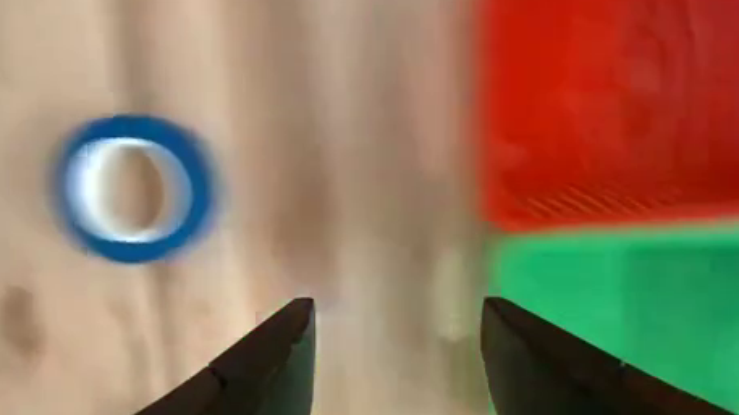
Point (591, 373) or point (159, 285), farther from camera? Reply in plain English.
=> Point (159, 285), I'd say.
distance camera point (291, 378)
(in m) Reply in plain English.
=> It's roughly 0.080m from the lens.
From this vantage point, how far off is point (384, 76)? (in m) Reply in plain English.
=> About 0.236m.
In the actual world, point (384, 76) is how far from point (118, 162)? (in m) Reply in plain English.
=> Roughly 0.126m in a straight line.
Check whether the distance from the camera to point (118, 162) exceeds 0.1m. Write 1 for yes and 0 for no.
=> 1
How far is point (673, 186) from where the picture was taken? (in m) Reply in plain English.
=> The camera is 0.235m from point (673, 186).
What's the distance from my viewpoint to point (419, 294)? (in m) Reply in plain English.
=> Around 0.246m.
